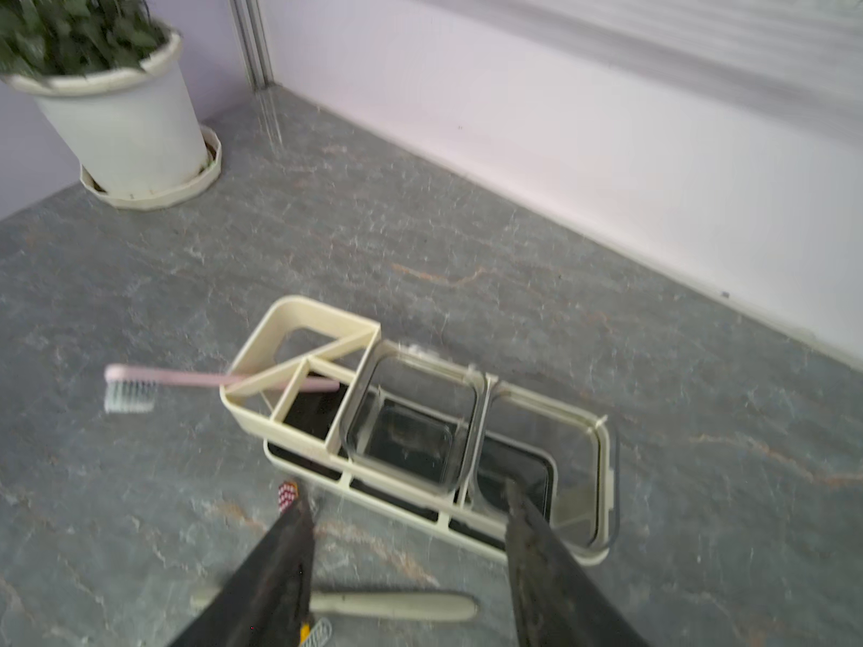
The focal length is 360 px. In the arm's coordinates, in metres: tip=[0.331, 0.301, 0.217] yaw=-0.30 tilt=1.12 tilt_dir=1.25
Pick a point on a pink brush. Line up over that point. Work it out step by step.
Pink brush: at (132, 383)
Where the gripper would land: (394, 580)
Gap right in the picture ≈ -0.121 m
Gap up in the picture ≈ 0.057 m
Picture right, in the arm's axes = (cos(yaw), sin(yaw)) = (cos(-0.30), sin(-0.30)) = (0.955, -0.296)
Picture up, in the arm's axes = (-sin(yaw), cos(yaw)) = (0.296, 0.955)
Move = gap right × picture right + gap up × picture up = -0.121 × (0.955, -0.296) + 0.057 × (0.296, 0.955) = (-0.099, 0.090) m
Target = tip + move = (0.331, 0.301) + (-0.099, 0.090) = (0.232, 0.391) m
Distance to move = √((-0.099)² + 0.090²) = 0.134 m
Lined up before the move (within 0.02 m)? 0.134 ≥ 0.02, so no
